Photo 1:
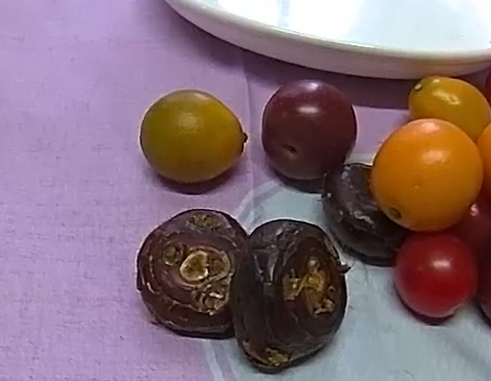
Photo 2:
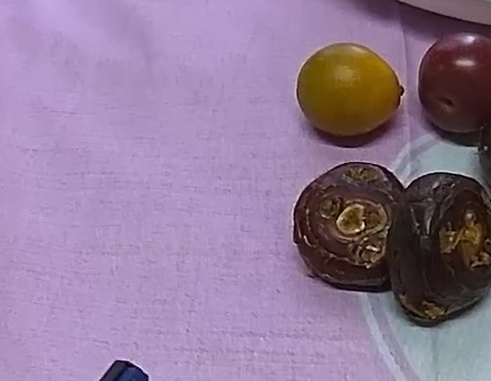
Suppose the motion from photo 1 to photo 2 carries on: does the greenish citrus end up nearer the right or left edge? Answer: right
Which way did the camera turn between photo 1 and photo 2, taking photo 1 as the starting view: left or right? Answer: left
